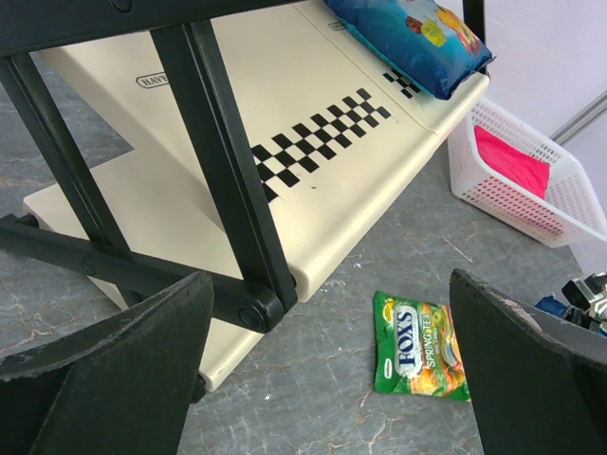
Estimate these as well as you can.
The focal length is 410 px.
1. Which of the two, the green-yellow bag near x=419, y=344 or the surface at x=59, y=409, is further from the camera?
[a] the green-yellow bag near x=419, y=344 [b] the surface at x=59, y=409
a
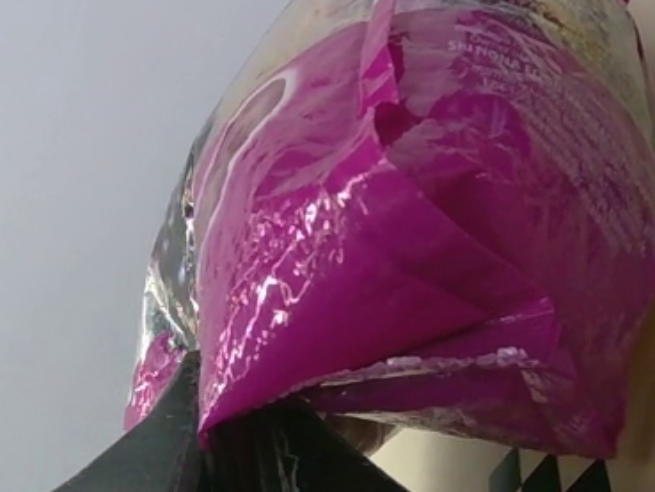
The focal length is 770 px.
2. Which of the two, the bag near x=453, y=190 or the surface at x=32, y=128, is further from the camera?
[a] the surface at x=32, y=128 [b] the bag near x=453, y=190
a
